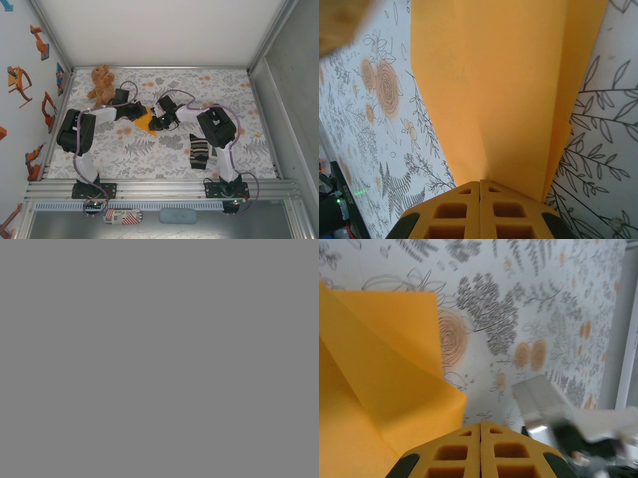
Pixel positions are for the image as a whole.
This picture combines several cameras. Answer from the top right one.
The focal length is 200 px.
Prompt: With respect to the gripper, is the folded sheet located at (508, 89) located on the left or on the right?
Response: Right, judging by the image.

